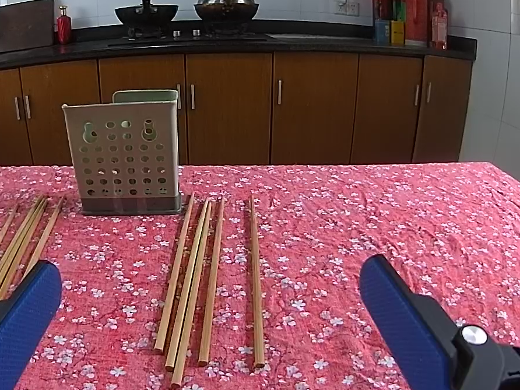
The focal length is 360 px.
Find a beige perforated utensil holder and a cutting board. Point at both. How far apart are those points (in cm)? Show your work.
Beige perforated utensil holder: pixel (123, 143), depth ≈ 38.5 cm
Cutting board: pixel (23, 25), depth ≈ 172.3 cm
Offset across the image ≈ 120.7 cm
Depth offset = 172.3 - 38.5 = 133.8 cm
Straight-line distance = √(offset across the image² + depth offset²) = √(120.7² + 133.8²) = 180.2 cm
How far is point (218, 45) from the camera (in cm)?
139.7
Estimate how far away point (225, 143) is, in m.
1.553
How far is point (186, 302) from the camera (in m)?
0.277
